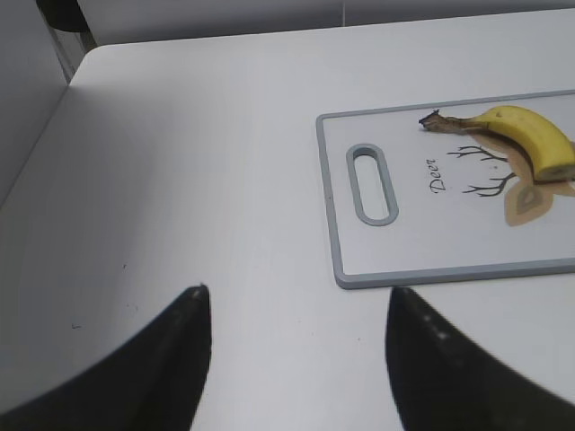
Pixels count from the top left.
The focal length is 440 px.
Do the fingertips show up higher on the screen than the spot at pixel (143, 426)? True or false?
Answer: True.
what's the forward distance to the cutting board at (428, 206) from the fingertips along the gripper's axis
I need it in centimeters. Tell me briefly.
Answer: It's 29.1 cm.
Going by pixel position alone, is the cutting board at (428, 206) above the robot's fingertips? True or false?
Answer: True.
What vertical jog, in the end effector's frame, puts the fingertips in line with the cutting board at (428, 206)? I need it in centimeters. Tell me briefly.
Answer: It's 7.9 cm down in the gripper's frame.
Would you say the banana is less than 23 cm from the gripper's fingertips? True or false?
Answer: false
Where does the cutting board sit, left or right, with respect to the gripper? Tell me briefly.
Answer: Right, that's it.
